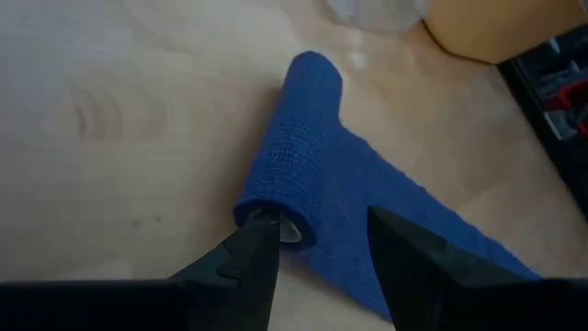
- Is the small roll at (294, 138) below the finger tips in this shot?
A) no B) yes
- A
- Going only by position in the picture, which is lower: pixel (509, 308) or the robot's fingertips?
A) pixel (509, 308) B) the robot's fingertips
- A
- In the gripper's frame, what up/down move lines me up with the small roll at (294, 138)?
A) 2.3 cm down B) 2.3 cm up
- B
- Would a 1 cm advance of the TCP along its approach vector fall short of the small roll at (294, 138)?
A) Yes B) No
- A
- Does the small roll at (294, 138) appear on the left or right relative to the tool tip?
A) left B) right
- A
